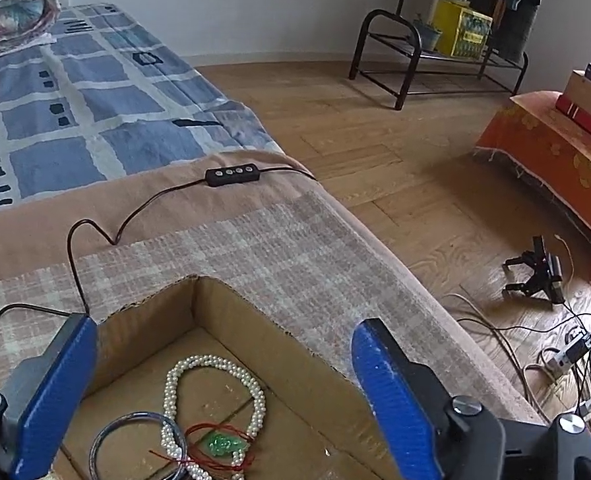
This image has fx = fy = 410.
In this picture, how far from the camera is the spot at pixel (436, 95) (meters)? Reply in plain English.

I'd estimate 1.991 m.

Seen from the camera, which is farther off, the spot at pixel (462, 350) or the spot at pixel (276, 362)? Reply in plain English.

The spot at pixel (462, 350) is more distant.

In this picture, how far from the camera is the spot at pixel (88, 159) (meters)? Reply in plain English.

I'd estimate 0.480 m.

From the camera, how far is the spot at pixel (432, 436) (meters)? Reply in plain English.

It's about 0.073 m away.

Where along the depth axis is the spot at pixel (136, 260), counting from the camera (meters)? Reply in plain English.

I'd say 0.363 m.

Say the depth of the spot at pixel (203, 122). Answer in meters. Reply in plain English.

Somewhere near 0.610 m.

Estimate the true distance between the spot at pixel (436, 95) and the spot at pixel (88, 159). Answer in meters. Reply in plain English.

Around 1.949 m, point to point.

